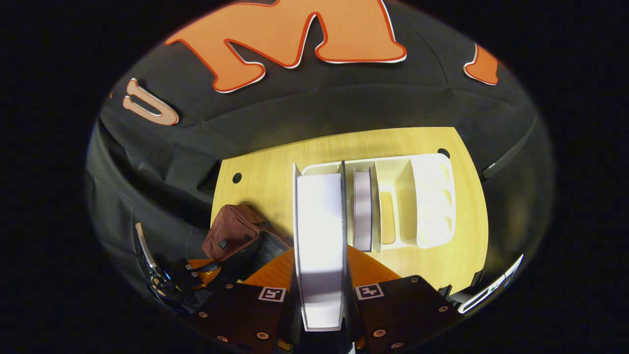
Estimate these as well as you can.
closer to camera: the surface at [244, 161] or the surface at [330, 202]? Answer: The nearer one is the surface at [330, 202].
Along the viewing direction, how far away is the surface at [368, 153]? Answer: I'd say 507 mm.
Based on this photo, what's the distance between the surface at [330, 202] and the surface at [244, 161]? Answer: approx 626 mm
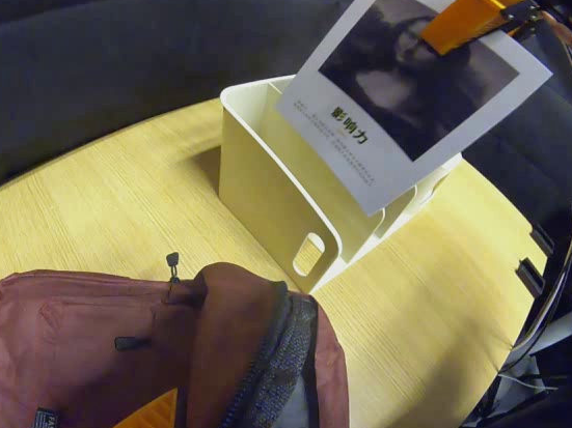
closer to camera: the surface at [107, 277] or the surface at [265, 236]? Answer: The nearer one is the surface at [107, 277].
Along the viewing direction, how far away is the surface at [41, 349]? Answer: I'd say 217 mm.
Based on this photo, what's the distance between the surface at [41, 349] and the surface at [265, 236]? Answer: approx 305 mm
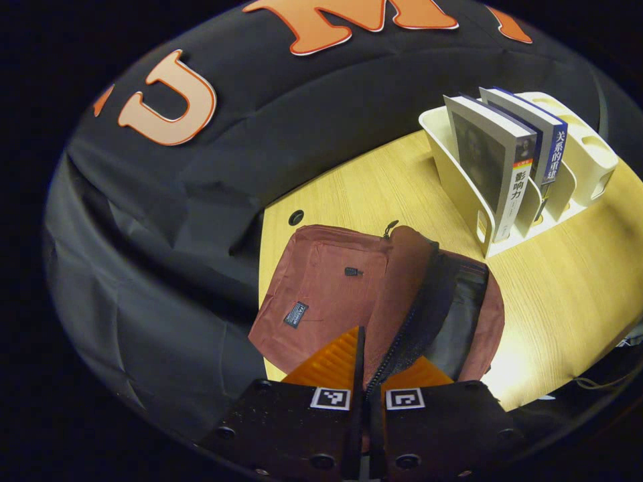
closer to camera: the surface at [516, 199] or the surface at [355, 360]? Answer: The nearer one is the surface at [355, 360].
Along the viewing direction, how far away is the surface at [536, 171]? Answer: I'd say 167 mm.
Based on this photo, what's the distance between the surface at [516, 199] and the surface at [355, 379]? Answer: approx 287 mm
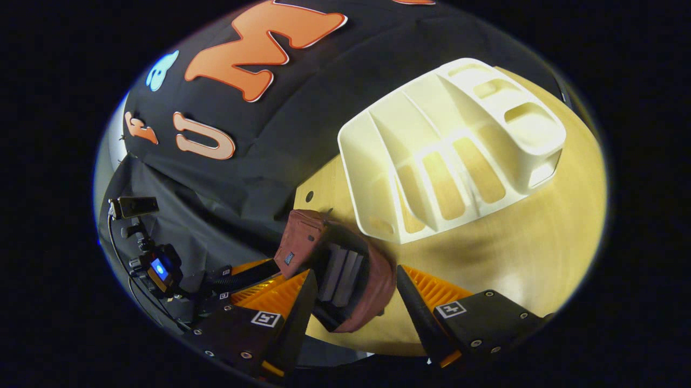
closer to camera: the surface at [379, 75] or the surface at [491, 152]? Answer: The nearer one is the surface at [491, 152].
Along the viewing direction, how far away is the surface at [352, 209]? Answer: I'd say 479 mm.
Based on this photo, what's the distance between the surface at [352, 209] and the surface at [299, 188]? Answer: approx 400 mm
